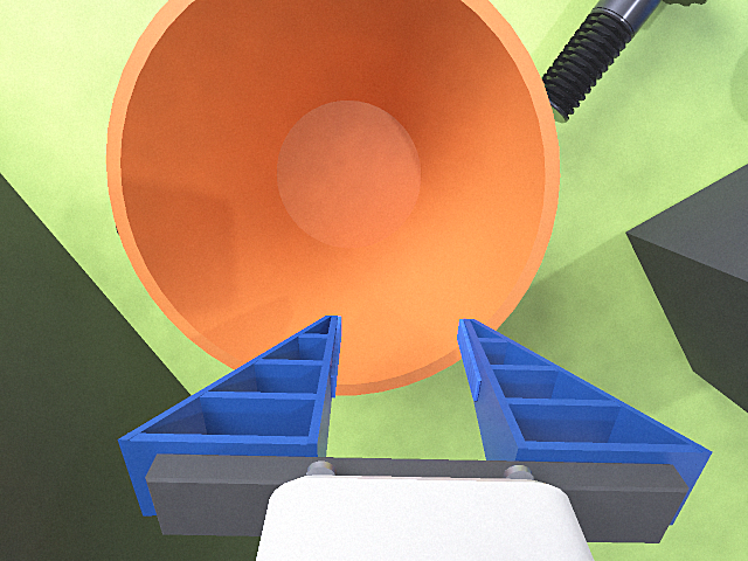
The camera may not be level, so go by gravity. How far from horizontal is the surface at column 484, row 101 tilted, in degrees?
67
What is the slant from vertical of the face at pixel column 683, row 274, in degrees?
0
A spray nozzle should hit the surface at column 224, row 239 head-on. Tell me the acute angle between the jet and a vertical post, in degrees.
65
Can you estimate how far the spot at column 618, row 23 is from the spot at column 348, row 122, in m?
0.11
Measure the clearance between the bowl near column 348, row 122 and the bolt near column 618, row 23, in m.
0.03
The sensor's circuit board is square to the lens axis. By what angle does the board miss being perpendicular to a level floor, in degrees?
72
